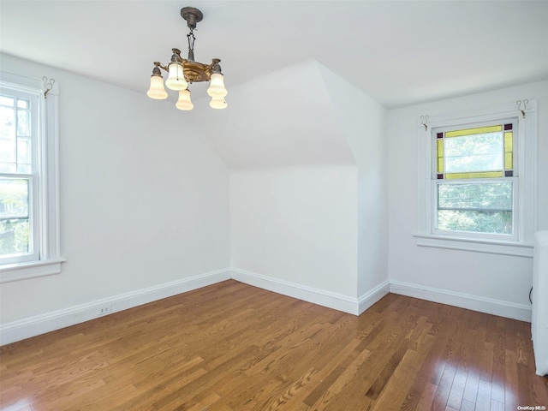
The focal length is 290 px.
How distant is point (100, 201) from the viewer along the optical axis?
3084 mm

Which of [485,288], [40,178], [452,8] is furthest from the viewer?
[485,288]

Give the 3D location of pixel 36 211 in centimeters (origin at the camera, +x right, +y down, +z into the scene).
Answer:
(-225, 6, 272)

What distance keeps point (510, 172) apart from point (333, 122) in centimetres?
202

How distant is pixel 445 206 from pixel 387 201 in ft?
2.24

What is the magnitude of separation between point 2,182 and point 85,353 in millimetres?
1682

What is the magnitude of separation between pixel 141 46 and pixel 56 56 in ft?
2.88

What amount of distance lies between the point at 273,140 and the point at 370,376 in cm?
258

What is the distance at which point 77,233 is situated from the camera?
2932 millimetres

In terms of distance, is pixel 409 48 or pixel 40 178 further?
pixel 40 178

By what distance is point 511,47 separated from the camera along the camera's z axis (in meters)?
2.26

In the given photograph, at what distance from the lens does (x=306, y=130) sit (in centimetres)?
314

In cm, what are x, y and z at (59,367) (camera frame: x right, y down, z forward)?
(-165, 124, 221)

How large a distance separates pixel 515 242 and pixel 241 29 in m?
3.38

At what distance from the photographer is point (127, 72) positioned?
2.78 meters

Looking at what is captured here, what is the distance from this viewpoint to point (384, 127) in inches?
150

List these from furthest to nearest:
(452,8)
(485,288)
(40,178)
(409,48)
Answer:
(485,288)
(40,178)
(409,48)
(452,8)

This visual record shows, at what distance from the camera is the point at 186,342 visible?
2572 mm

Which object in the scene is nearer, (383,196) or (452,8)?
(452,8)

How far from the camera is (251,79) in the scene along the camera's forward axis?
2.93 m

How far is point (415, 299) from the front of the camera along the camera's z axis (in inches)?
143

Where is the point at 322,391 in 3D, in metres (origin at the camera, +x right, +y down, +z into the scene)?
(0.33, 1.26, 1.94)

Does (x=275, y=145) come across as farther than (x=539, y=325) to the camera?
Yes
